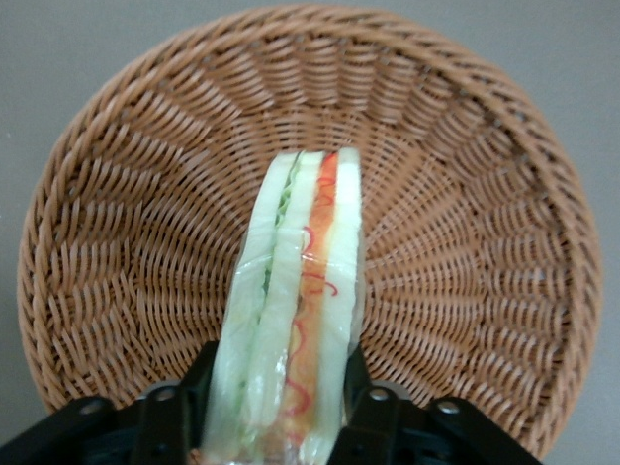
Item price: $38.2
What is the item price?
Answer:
$38.2
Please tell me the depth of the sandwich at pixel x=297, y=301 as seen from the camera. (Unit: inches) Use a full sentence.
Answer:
The range from the camera to the sandwich at pixel x=297, y=301 is 5.7 inches.
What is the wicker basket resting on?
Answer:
The wicker basket is on a plain grey surface.
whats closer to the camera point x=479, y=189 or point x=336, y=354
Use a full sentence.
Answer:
In the comparison between point x=479, y=189 and point x=336, y=354, the closer to the camera is point x=336, y=354.
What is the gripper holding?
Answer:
The gripper has a wrapped sandwich between its black fingers.
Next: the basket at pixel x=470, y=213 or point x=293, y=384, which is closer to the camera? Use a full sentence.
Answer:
Between point x=293, y=384 and the basket at pixel x=470, y=213, the nearer to the camera turns out to be point x=293, y=384.
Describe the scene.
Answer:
A round, brown woven basket sits on a grey surface, seen from above. A sandwich in clear wrapping, with white bread and green and orange layers, is between two black gripper fingers over the basket. Nothing else is in the basket.
